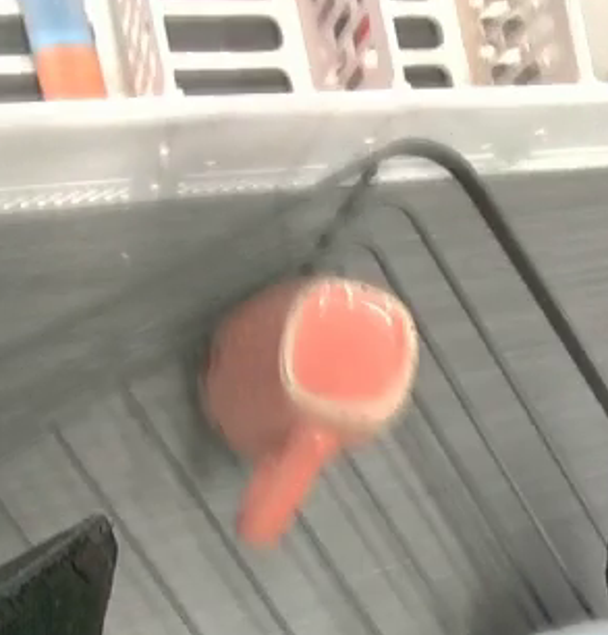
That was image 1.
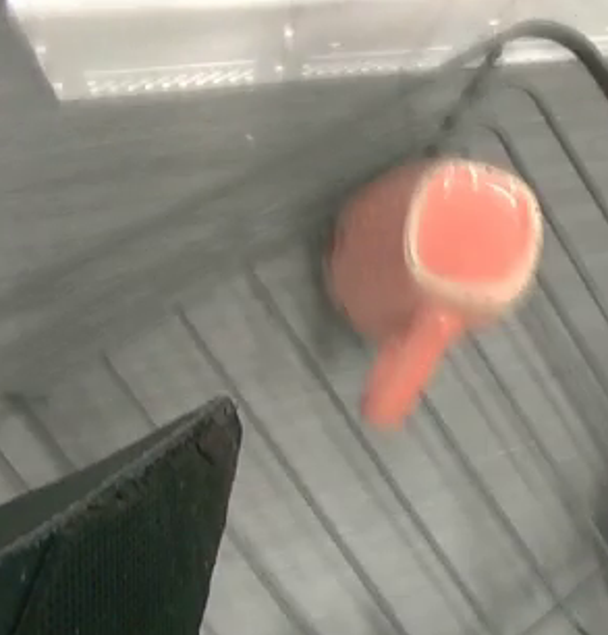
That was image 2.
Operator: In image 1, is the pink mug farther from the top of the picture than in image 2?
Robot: Yes.
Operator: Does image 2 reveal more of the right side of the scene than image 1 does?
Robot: No.
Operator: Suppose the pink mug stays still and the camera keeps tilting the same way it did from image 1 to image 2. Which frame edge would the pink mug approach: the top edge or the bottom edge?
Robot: The top edge.
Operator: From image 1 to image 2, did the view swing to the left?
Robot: Yes.
